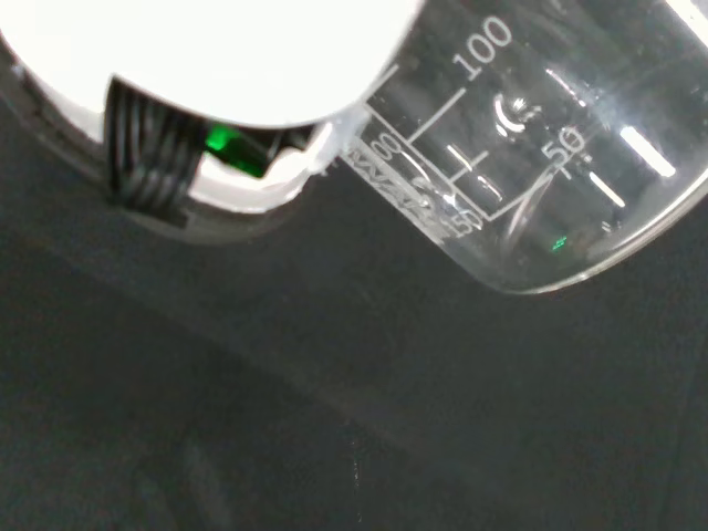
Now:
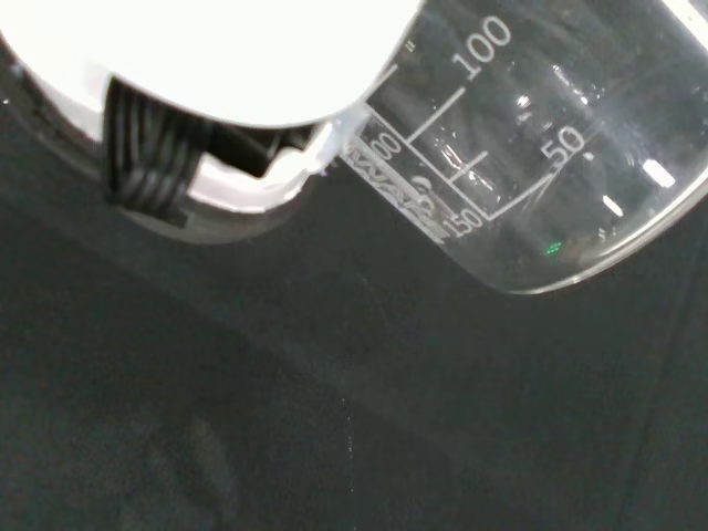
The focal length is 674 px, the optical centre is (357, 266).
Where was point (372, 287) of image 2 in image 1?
[375, 303]
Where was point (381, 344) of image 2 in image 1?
[386, 364]
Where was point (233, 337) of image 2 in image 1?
[228, 357]
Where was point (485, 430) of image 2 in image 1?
[502, 456]
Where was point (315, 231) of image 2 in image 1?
[313, 246]
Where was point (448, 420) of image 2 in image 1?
[462, 445]
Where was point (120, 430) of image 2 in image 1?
[106, 457]
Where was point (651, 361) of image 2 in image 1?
[679, 380]
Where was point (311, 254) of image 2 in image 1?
[309, 270]
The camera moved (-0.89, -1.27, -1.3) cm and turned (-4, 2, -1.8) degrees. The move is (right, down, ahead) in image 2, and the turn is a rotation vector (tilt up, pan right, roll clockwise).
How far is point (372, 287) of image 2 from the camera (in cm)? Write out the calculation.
In image 1: (375, 303)
Lens distortion: small
Corrected for the turn = (375, 303) rotated by (4, -2, 1.8) degrees = (351, 256)
Shift in y = 256 - 287 = -31 px
Pixels from centre = 256 - 266 = -10 px
Depth = (focal length * move down - pixels from centre * move ahead) / shift = (674 * (-1.27) - (-10) * (-1.3)) / (-31) = (-855.98 - 13) / (-31) = -868.98 / (-31) = 28.0 cm
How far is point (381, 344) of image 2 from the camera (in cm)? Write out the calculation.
In image 1: (386, 364)
Lens distortion: small
Corrected for the turn = (386, 364) rotated by (4, -2, 1.8) degrees = (360, 317)
Shift in y = 317 - 344 = -27 px
Pixels from centre = 317 - 266 = 51 px
Depth = (focal length * move down - pixels from centre * move ahead) / shift = (674 * (-1.27) - 51 * (-1.3)) / (-27) = (-855.98 - (-66.3)) / (-27) = -789.68 / (-27) = 29.2 cm
